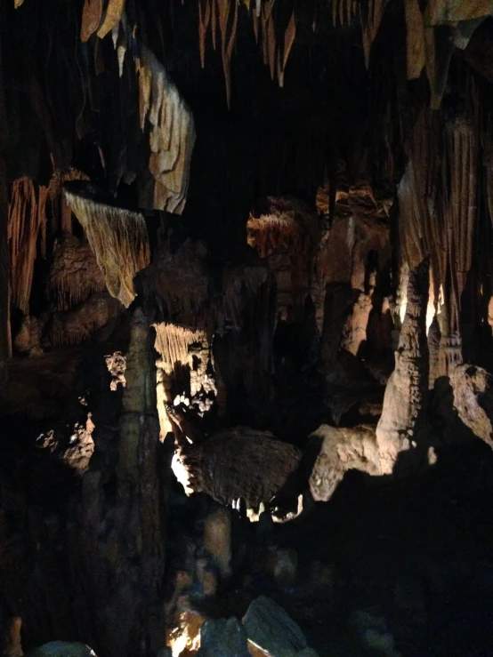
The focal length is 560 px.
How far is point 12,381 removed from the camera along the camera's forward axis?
9.02 metres

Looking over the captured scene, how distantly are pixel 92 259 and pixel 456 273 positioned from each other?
224 inches

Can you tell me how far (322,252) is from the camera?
1129cm

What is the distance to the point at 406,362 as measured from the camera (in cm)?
641

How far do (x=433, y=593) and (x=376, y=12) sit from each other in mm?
4562

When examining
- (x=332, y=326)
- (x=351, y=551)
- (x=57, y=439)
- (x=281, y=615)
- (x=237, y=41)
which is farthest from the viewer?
(x=332, y=326)

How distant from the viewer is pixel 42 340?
9062 millimetres

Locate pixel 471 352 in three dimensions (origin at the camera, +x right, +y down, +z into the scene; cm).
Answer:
(288, 31, 711)

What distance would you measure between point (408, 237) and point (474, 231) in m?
1.41

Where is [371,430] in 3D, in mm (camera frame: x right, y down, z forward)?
(1579, 1292, 7016)

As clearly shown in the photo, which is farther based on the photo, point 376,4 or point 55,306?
point 55,306

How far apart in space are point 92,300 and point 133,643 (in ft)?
19.6

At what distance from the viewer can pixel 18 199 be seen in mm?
8391

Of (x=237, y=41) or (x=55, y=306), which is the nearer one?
(x=237, y=41)

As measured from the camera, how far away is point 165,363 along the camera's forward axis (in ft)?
31.1

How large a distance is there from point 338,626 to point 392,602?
477 millimetres

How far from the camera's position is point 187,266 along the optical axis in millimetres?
9016

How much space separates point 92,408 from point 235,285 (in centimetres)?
309

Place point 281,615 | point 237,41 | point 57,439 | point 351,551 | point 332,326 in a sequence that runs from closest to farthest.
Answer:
point 281,615
point 351,551
point 237,41
point 57,439
point 332,326

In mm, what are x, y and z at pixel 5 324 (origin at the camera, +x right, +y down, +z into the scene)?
(-1639, -30, 3783)

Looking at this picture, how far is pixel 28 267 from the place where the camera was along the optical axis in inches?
341

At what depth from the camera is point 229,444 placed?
28.2 ft

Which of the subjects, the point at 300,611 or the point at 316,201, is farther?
the point at 316,201
